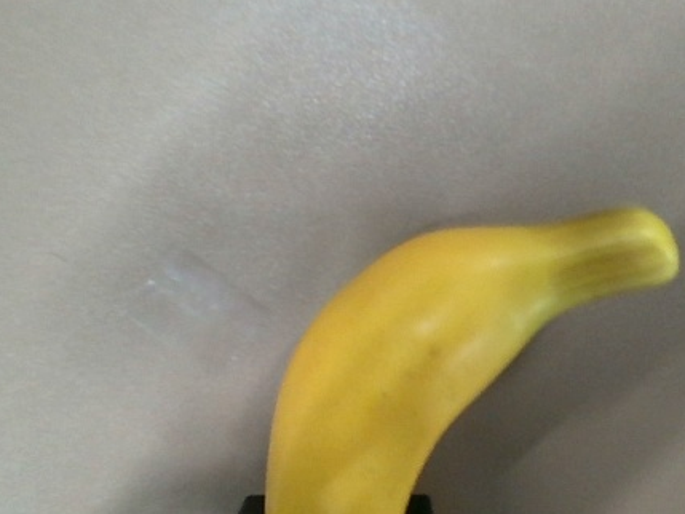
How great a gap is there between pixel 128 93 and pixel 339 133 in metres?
0.051

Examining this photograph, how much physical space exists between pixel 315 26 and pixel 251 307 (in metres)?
0.070

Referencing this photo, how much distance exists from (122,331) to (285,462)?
2.30 inches

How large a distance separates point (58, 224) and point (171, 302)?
0.109 feet

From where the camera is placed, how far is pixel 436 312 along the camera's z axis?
0.125 metres

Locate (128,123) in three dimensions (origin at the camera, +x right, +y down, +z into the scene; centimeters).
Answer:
(-5.1, -3.2, 15.3)

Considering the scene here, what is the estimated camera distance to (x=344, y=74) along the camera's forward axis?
151 millimetres

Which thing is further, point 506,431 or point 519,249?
point 506,431

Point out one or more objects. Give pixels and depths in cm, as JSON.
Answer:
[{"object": "banana", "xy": [404, 387], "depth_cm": 12.4}]

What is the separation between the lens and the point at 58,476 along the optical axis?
0.166 metres

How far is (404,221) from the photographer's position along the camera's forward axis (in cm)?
15.5

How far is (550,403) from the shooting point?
161 millimetres

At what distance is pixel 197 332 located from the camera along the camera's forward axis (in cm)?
16.0

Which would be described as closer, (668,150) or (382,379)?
(382,379)

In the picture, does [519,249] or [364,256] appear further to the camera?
[364,256]

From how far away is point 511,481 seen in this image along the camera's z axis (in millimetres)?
164

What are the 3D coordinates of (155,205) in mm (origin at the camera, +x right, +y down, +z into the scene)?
(-46, -13, 156)

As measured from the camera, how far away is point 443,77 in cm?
15.1
